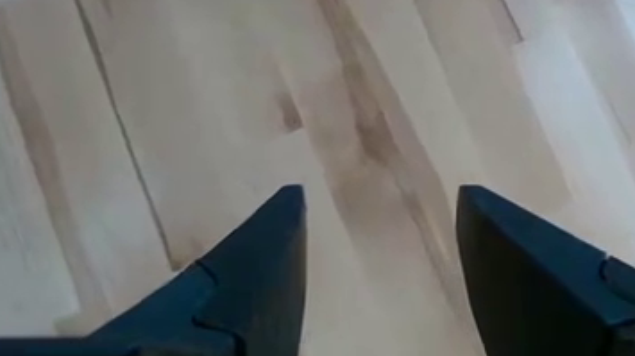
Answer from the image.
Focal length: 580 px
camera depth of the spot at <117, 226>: 28.4cm
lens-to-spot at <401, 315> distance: 30.5cm
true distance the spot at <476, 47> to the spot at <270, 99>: 12.4cm
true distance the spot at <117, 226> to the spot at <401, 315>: 14.8cm
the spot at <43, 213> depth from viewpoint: 27.9cm
